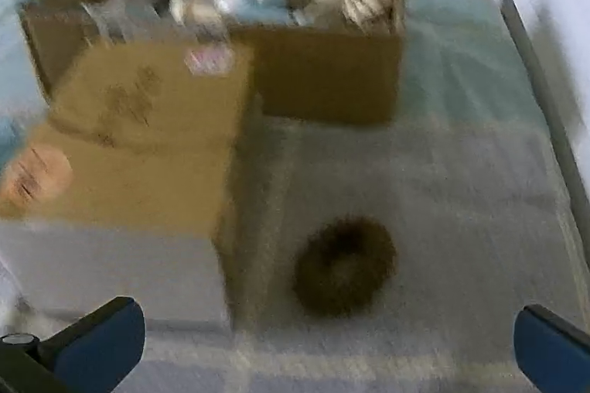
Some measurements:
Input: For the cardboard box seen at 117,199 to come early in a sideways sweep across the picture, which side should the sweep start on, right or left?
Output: Left
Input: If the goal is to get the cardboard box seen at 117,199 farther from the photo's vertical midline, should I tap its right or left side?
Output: Right
